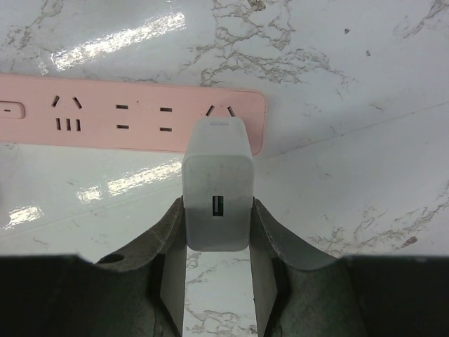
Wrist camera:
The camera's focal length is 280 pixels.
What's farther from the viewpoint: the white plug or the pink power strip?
the pink power strip
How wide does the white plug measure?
31 mm
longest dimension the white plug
74 mm
